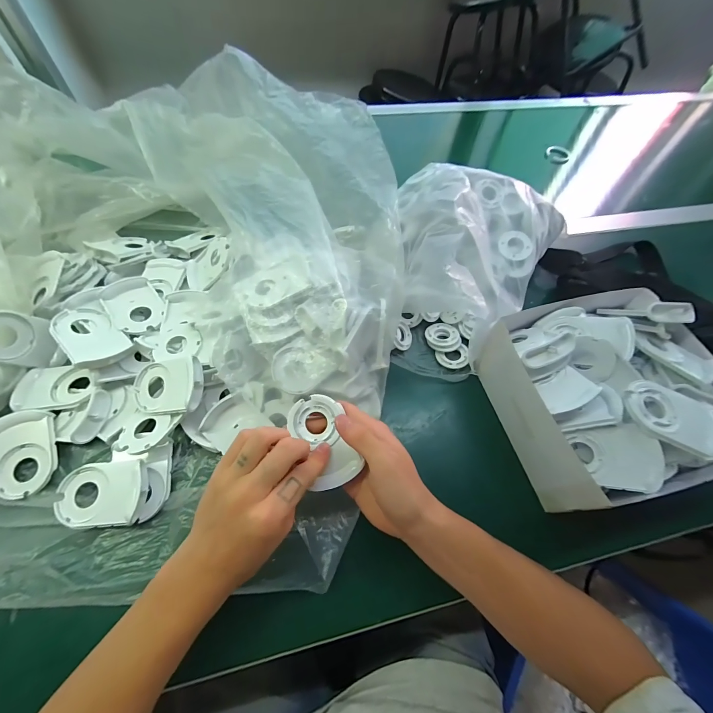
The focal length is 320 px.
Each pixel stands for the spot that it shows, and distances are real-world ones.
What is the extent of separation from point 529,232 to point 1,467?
26.25 inches

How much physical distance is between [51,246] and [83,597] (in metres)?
0.45

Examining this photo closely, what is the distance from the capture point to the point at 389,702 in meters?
0.36

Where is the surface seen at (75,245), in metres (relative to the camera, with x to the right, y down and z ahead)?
(-0.418, -0.166, 0.474)

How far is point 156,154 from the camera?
491 mm

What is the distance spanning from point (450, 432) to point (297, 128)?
48.2cm

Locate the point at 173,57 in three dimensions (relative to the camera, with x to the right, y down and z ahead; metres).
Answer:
(-0.754, -1.233, 1.311)

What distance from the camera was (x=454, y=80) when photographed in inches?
55.47

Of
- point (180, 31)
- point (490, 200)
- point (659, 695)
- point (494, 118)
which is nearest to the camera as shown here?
point (659, 695)

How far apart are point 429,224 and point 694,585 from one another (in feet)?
5.38

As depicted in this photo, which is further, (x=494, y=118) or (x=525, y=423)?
(x=494, y=118)

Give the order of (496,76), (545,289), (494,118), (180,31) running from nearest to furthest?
(545,289)
(180,31)
(496,76)
(494,118)

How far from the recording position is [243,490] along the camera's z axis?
228mm

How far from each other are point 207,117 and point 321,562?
2.060 feet

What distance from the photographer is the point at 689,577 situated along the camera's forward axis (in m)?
1.11

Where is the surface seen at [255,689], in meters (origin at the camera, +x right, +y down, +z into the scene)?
(-0.120, 0.395, 0.378)

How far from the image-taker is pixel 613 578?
84.8 cm

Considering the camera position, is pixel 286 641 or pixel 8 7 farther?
pixel 8 7

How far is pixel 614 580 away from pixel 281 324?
1117 mm

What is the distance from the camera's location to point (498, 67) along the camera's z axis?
1.46m

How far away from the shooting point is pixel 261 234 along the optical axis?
14.28 inches

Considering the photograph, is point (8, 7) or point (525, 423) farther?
point (8, 7)

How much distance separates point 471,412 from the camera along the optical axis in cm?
40.1
